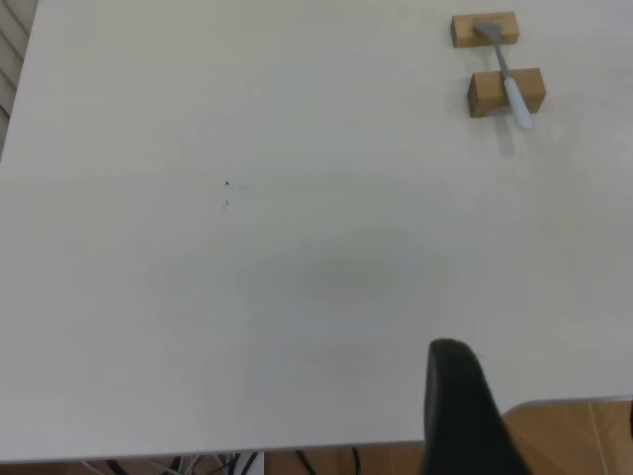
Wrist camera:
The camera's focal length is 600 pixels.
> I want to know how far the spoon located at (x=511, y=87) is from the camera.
It's about 52.7 centimetres away.
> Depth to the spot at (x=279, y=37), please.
Estimated at 62.5 centimetres.
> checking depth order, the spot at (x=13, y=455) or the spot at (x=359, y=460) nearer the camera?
That would be the spot at (x=13, y=455).
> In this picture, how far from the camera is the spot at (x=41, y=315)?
50.8 centimetres, roughly.
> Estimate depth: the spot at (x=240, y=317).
49.9 centimetres.
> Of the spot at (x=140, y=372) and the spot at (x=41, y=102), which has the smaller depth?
The spot at (x=140, y=372).
